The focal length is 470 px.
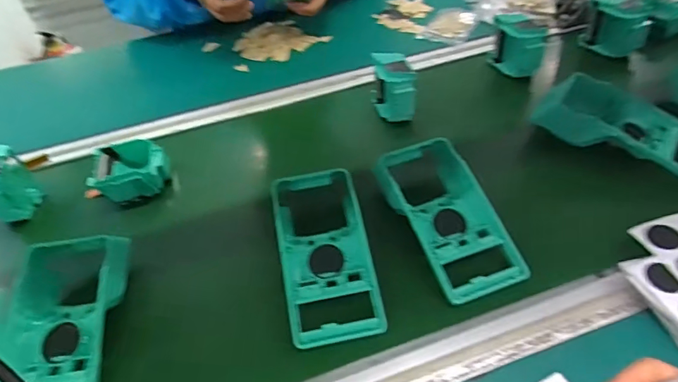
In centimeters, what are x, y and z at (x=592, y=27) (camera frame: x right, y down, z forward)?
(38.7, -24.9, 71.3)

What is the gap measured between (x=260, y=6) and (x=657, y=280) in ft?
2.413

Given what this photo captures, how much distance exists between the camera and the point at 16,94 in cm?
88.7

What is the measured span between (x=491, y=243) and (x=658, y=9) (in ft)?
1.849

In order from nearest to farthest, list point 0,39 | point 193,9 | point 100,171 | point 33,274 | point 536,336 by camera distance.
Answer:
point 536,336
point 33,274
point 100,171
point 193,9
point 0,39

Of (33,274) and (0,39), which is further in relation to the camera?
(0,39)

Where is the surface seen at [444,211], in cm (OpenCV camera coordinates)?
(10.8, 2.1, 48.0)

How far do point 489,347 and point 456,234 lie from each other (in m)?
0.113

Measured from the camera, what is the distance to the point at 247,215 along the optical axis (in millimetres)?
519

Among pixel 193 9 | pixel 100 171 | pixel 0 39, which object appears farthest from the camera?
pixel 0 39

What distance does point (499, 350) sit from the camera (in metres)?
0.386

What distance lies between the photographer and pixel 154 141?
0.625 metres

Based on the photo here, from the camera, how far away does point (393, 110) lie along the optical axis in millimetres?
618

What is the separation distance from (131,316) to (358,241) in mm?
225

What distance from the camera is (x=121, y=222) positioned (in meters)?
0.539

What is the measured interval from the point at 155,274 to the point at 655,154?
1.775ft

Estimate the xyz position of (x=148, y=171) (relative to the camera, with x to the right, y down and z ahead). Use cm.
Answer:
(-22.4, -2.3, 55.0)

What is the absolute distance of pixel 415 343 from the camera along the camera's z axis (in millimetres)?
400

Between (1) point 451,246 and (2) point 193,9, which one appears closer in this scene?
(1) point 451,246

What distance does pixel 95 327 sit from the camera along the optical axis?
400mm

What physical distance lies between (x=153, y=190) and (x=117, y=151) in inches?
3.02

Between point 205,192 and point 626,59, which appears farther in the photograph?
point 626,59

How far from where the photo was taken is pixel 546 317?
40.4cm
